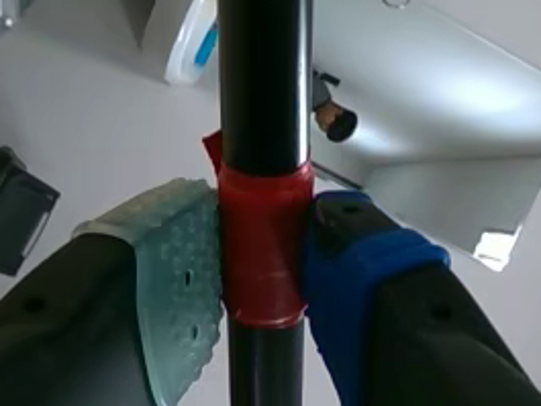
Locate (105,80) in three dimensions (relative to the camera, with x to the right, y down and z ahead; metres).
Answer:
(-0.463, -0.348, 2.303)

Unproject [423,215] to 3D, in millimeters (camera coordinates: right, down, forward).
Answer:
(480, 37, 2469)

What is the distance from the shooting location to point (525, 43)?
2.430 metres

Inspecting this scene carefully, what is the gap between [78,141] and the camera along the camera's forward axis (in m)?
2.303

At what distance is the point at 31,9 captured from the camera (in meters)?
2.278

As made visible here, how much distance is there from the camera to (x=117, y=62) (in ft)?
7.559

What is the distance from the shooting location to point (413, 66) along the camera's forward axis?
2441 millimetres

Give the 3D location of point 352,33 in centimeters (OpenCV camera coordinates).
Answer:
(25.2, -51.8, 242.1)

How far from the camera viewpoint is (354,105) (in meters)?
2.446

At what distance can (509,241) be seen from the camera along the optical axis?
245.3 centimetres

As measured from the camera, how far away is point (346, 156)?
8.051 ft

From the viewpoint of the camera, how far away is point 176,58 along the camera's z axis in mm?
2062
